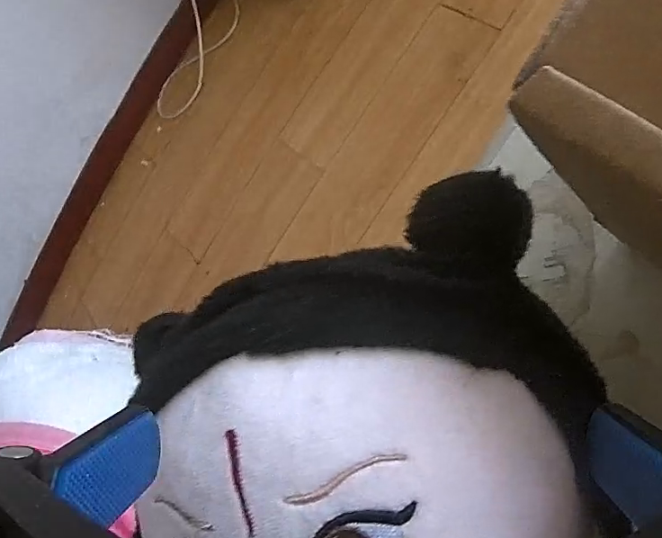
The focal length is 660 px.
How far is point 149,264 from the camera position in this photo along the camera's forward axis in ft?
3.761

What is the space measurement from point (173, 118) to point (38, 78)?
25.6cm

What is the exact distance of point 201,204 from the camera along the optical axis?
1091 millimetres

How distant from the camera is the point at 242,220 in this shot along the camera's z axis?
1.029 m

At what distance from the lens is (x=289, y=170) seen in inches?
38.83

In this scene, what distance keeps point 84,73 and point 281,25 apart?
37.2cm

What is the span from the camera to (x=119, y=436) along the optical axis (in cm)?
11.1

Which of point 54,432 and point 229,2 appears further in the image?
point 229,2

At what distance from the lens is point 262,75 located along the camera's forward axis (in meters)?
1.053

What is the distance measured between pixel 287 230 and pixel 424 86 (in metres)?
0.281

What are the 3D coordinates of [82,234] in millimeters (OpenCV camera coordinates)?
(-494, -67, 1289)

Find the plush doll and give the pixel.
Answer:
(372, 447)

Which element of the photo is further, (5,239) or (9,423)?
(5,239)

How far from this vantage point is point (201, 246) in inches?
42.22

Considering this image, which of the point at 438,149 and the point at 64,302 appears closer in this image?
the point at 438,149

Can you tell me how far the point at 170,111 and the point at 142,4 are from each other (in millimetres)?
203

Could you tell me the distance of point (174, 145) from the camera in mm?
1156

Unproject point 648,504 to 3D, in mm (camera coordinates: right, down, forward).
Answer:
(49, 37, 93)
